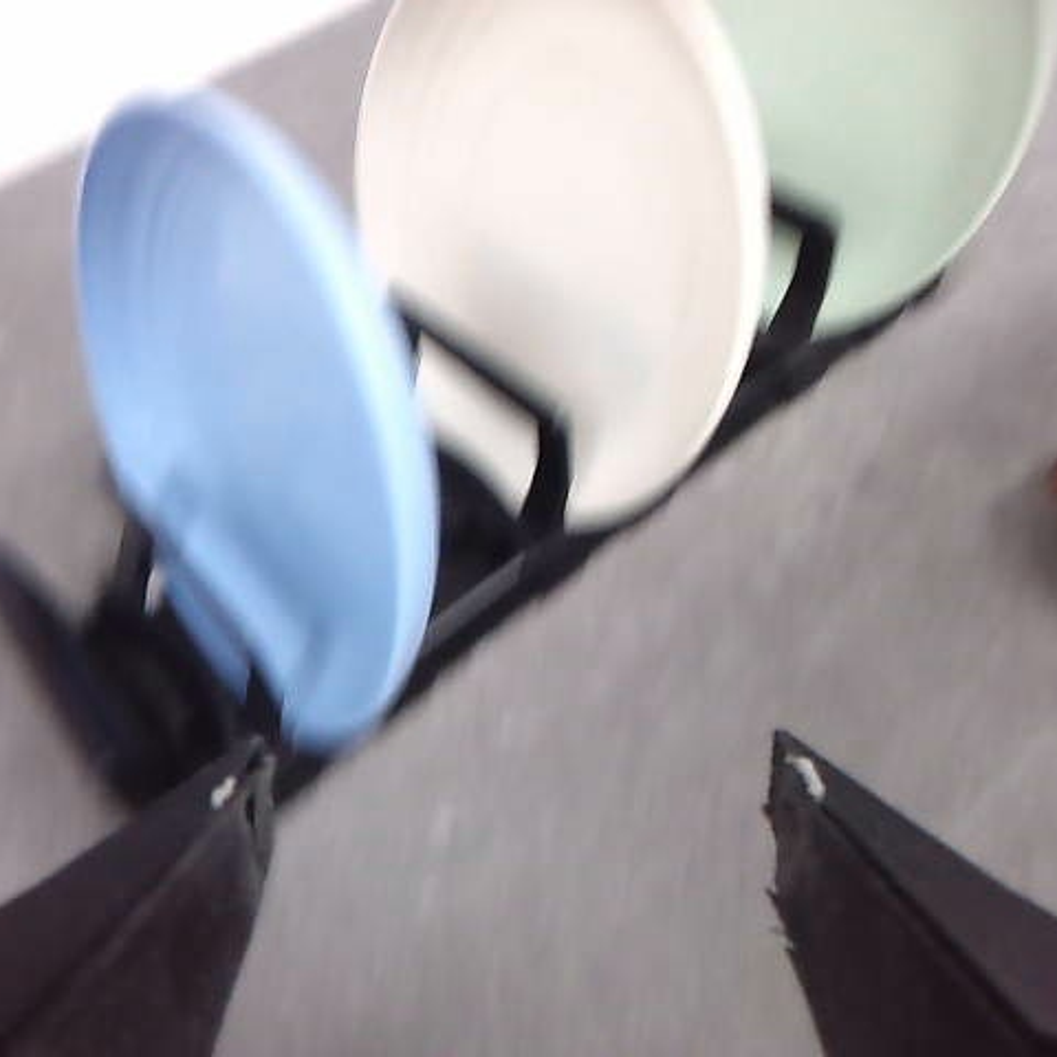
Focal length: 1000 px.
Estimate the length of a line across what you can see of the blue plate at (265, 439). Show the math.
Physical span ≈ 19.5 cm
Edge pixels: (181, 97), (342, 742)
Apparent span = √((342 − 181)² + (742 − 97)²) = 665 px
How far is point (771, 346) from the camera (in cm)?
43.5
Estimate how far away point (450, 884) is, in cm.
33.4
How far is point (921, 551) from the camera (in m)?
0.391
